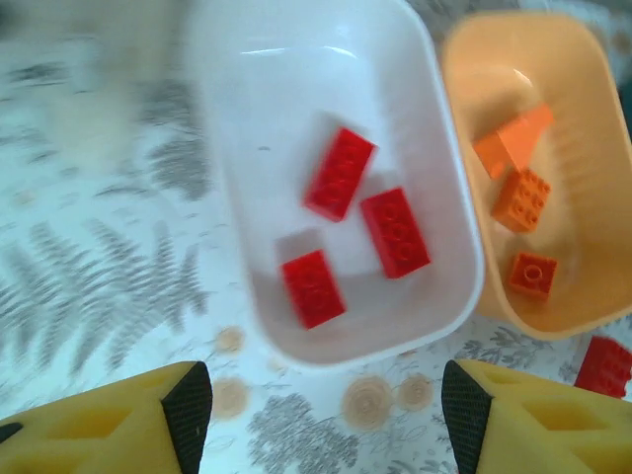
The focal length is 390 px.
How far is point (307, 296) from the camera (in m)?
0.264
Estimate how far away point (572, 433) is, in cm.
5.8
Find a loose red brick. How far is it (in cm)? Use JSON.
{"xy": [604, 366], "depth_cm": 34.1}
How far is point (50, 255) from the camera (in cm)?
24.5
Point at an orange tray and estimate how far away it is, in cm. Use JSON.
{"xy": [583, 197], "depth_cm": 35.0}
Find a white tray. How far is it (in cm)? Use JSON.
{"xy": [248, 118], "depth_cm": 28.7}
